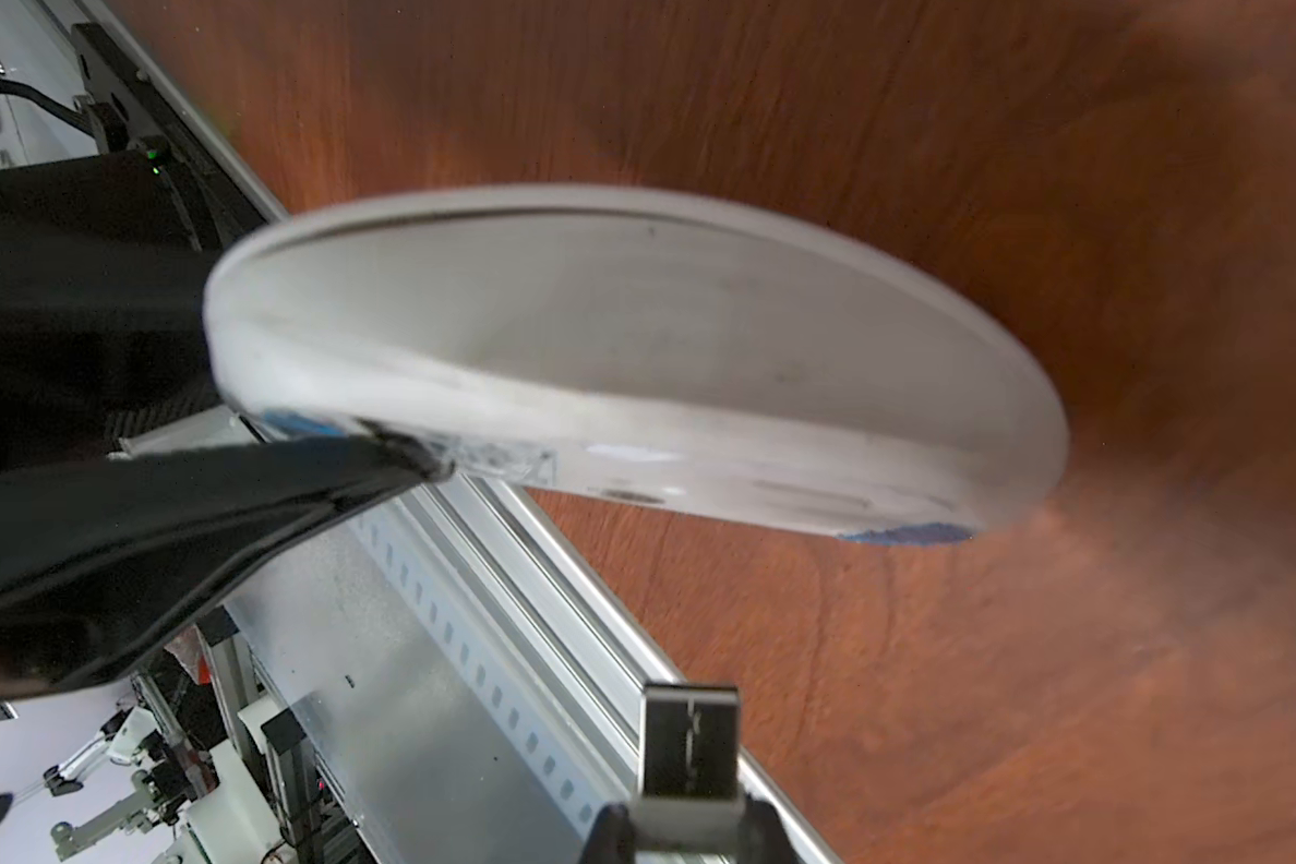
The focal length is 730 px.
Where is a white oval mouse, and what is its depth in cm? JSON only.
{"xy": [624, 345], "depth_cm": 7.6}
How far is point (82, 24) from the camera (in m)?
0.317
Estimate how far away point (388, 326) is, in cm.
7.4
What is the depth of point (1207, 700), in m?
0.113
